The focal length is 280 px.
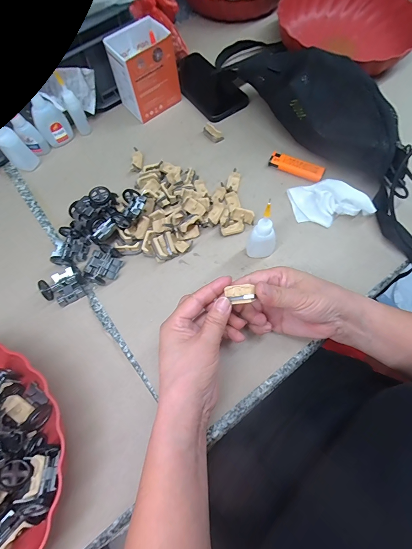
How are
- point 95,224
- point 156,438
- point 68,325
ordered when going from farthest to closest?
point 95,224 → point 68,325 → point 156,438

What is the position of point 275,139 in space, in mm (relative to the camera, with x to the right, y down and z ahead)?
(111, -215, 443)

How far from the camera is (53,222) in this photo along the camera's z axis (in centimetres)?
40.5

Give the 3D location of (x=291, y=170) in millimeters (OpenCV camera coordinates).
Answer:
(126, -153, 411)

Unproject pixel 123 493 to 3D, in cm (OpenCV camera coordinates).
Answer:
(-8.2, 21.8, 27.8)

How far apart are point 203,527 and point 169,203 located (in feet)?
1.131

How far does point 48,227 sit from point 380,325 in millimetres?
440

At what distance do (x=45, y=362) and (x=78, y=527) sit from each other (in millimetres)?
164

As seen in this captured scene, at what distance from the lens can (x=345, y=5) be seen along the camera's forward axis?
1.818 ft

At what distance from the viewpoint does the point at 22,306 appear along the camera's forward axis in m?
0.356

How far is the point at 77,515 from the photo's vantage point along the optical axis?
27.0 centimetres

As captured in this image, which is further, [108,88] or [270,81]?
[108,88]

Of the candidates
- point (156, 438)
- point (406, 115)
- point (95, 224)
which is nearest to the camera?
point (156, 438)

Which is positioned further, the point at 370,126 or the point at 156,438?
the point at 370,126

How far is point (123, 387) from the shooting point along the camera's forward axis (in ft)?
1.021

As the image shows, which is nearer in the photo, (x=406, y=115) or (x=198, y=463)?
(x=198, y=463)

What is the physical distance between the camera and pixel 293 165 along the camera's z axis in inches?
16.14

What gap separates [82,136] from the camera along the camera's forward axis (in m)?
0.470

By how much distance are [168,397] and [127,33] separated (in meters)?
0.497

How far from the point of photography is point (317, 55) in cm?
38.8

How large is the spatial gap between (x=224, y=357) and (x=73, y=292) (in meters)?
0.202

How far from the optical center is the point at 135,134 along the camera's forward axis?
18.63 inches

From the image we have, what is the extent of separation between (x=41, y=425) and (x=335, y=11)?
33.91 inches
